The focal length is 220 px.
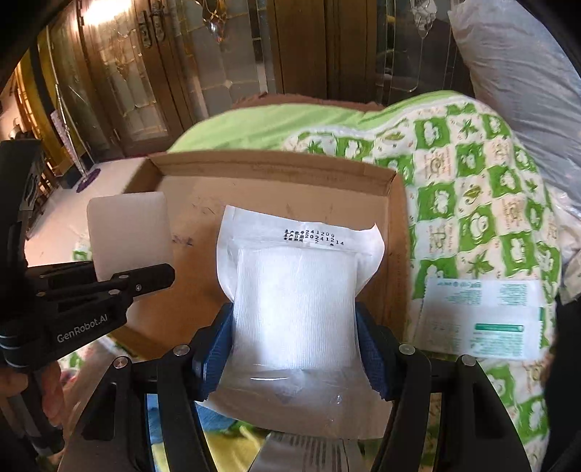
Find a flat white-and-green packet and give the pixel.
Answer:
(483, 316)

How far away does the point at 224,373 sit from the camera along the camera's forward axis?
0.299 ft

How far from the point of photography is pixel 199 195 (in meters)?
0.232

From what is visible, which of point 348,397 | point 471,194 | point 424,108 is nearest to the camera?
point 348,397

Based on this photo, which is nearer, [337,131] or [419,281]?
[419,281]

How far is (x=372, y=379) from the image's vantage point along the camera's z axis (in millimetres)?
73

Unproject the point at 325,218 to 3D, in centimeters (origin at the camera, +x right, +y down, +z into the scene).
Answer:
(2.9, -2.8, 21.0)

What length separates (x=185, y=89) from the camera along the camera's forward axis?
883mm

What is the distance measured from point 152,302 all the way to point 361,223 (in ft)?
0.706

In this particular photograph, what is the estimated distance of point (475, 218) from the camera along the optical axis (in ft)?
0.536

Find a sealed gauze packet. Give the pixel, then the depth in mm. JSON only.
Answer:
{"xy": [294, 290], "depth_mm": 110}

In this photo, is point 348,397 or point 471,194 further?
point 471,194

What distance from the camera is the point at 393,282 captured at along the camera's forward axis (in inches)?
6.52

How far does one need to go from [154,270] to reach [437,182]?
265 mm

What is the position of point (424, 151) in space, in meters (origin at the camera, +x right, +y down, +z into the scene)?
(0.138, -0.102, 0.194)

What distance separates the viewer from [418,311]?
172mm

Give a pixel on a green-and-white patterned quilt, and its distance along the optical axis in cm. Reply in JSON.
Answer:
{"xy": [472, 203], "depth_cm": 16.9}

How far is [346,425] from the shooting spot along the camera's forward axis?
0.088 m

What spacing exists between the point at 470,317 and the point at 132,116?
6.206ft

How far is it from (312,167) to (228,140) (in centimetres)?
16.8
